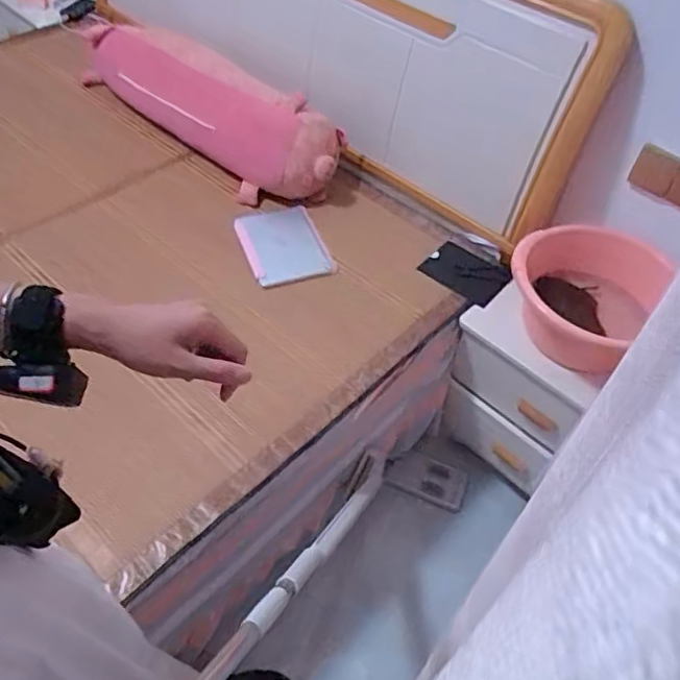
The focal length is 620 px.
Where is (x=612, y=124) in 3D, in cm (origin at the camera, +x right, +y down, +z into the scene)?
(54.7, -43.2, 123.8)

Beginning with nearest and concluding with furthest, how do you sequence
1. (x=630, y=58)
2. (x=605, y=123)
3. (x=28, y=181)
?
(x=630, y=58)
(x=605, y=123)
(x=28, y=181)

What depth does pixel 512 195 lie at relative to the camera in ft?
5.13

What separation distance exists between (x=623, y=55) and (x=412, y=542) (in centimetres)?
111.8

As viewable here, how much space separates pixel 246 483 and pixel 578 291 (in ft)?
2.76

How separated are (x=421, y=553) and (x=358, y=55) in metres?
1.23

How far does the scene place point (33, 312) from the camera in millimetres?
483

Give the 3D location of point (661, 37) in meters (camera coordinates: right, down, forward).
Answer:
(0.531, -0.500, 1.018)

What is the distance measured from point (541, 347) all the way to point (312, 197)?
27.40 inches

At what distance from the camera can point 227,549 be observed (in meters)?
1.11

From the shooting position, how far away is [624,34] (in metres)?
1.08

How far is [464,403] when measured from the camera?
4.800 ft

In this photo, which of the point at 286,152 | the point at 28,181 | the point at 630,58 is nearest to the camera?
the point at 630,58

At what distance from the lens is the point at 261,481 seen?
3.539ft

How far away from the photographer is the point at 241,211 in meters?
1.53

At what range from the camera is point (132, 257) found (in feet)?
4.70

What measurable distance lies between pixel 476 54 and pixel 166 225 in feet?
2.69

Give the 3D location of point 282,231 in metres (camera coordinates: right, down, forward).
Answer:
(-0.138, -0.260, 1.472)

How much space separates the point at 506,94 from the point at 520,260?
0.41 m

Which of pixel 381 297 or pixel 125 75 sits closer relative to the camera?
pixel 381 297

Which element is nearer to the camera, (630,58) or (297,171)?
(630,58)

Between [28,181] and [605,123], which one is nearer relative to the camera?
[605,123]

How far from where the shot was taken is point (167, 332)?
49.4cm
